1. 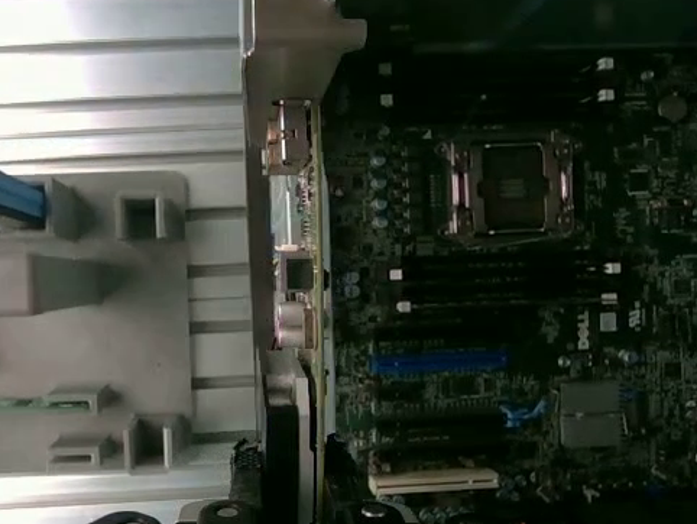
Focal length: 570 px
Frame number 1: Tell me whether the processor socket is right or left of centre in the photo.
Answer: right
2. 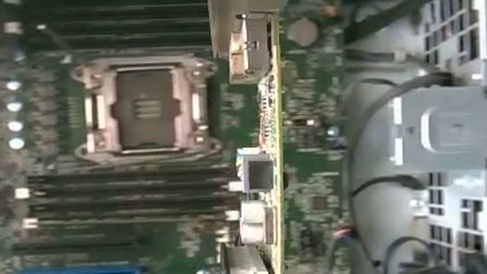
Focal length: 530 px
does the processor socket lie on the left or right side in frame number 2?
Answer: left
